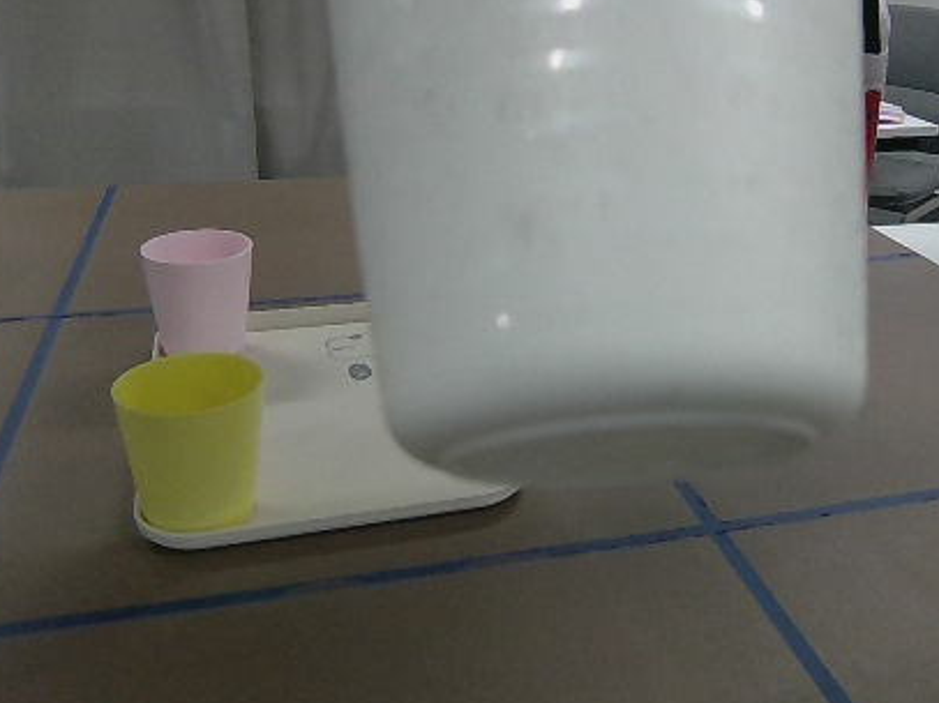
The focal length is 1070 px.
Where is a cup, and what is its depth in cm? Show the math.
Position in the image: (190, 411)
Edges: (186, 356), (186, 531)
Size in pixels = 531 − 356 = 175 px
Actual size ≈ 9.6 cm
Distance = focal length × actual size / size in pixels = 1070 × 9.6 / 175 = 58.7 cm
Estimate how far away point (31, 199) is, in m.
1.16
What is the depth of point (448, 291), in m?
0.14
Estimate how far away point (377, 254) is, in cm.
15.6
